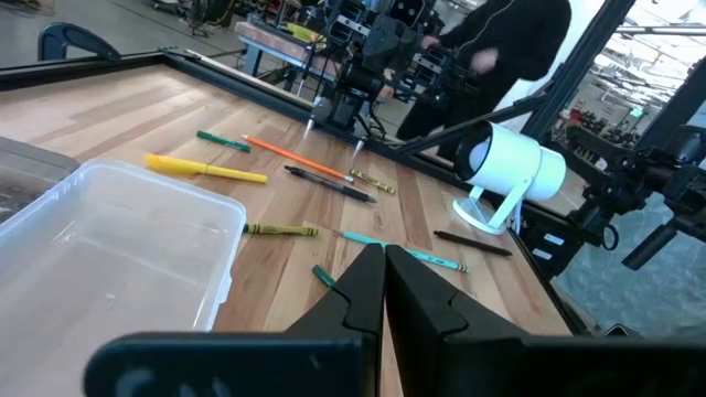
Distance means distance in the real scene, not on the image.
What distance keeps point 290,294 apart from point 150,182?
158 mm

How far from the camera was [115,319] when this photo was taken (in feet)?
0.75

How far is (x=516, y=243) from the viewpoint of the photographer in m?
0.61

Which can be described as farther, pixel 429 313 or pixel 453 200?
pixel 453 200

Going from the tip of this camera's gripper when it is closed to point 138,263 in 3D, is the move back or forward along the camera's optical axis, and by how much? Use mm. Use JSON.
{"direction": "forward", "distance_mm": 163}

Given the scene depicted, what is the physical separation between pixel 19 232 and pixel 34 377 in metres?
0.11

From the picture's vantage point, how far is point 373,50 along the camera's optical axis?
512 millimetres

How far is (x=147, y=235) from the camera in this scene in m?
0.30

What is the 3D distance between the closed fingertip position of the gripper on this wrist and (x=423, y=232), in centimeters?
41.4

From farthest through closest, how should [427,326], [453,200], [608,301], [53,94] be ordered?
1. [608,301]
2. [453,200]
3. [53,94]
4. [427,326]

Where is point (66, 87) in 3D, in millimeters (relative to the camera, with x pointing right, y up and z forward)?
(-383, 152, 469)

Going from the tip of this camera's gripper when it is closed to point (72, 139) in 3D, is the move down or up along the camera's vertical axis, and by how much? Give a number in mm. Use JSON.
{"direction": "up", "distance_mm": 86}

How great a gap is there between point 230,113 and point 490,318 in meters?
0.63

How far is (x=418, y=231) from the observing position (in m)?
0.51

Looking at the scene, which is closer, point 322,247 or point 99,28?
point 322,247

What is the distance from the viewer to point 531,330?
0.41m

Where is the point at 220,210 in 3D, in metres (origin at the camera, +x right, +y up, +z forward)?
(-0.126, -0.008, 0.332)

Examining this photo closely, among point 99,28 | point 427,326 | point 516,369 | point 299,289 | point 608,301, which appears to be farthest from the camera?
point 99,28

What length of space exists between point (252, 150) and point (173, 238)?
0.814 feet

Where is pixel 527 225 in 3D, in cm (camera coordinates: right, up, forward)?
(35.4, -4.9, 73.2)

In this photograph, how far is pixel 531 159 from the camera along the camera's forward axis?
1.862ft

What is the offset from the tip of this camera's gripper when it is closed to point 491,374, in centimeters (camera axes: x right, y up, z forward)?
(0.6, -0.1, -6.8)

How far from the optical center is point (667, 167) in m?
0.61

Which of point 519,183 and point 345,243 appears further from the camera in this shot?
point 519,183

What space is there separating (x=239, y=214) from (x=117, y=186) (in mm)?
107

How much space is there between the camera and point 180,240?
1.019 ft

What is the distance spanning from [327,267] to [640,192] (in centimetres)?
66.9
